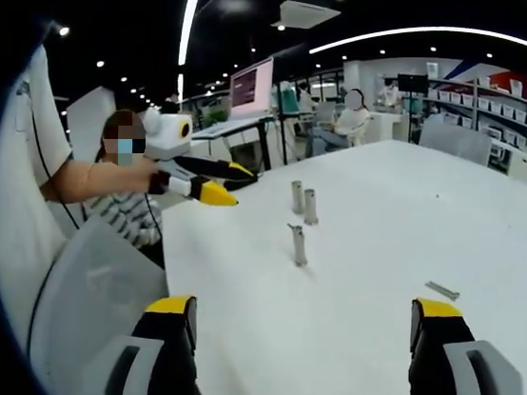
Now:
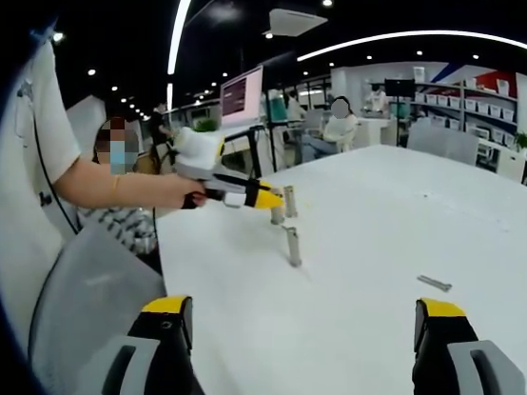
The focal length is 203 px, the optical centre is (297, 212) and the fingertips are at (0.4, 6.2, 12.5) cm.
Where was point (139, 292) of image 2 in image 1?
[141, 288]
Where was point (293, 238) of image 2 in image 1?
[299, 237]
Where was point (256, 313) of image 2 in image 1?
[258, 314]
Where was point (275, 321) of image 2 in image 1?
[277, 323]
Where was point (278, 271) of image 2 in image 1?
[282, 270]
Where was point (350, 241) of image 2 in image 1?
[358, 241]
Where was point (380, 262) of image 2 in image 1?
[388, 265]
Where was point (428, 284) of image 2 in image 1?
[437, 291]
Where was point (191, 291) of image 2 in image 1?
[195, 291]
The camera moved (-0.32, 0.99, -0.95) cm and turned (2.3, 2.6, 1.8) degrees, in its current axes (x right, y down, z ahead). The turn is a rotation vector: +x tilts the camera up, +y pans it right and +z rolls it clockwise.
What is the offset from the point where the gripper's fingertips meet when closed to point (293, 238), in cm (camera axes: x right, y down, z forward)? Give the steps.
Same point in image 1: (299, 237)
Lens distortion: small
Corrected for the turn = (299, 237) rotated by (-2.3, -2.6, -1.8) degrees = (291, 245)
Disparity in y = 245 - 238 = 7 px, too small to triangulate
Depth: about 27.2 cm
Right of the camera = (x - centre x) * depth / focal length = (293 - 297) * 27.2 / 203 = -0.5 cm
Down from the camera = (y - centre y) * depth / focal length = (238 - 212) * 27.2 / 203 = 3.5 cm
Offset = (right, down, depth) - fingertips = (-0.5, 3.5, 27.2) - (0.4, 6.2, 12.5) = (-0.9, -2.7, 14.7) cm
Would closing now pinch that exact spot? no
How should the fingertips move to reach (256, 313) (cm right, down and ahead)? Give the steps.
Same point in image 1: (258, 314)
Lens distortion: large, but it mostly cancels out here
Corrected for the turn = (258, 314) rotated by (-2.3, -2.6, -1.8) degrees = (251, 327)
Disparity in y = 327 - 313 = 14 px
Pixels from centre = 327 - 212 = 115 px
Depth = (focal length * move down - pixels from centre * move ahead) / disparity = (203 * 0.99 - 115 * (-0.95)) / 14 = (200.97 - (-109.25)) / 14 = 310.22 / 14 = 22.2 cm
Right of the camera: about -5.0 cm
Down from the camera: about 12.3 cm
Offset = (right, down, depth) - fingertips = (-5.0, 12.3, 22.2) - (0.4, 6.2, 12.5) = (-5.4, 6.1, 9.7) cm
Would closing now pinch that exact spot? no
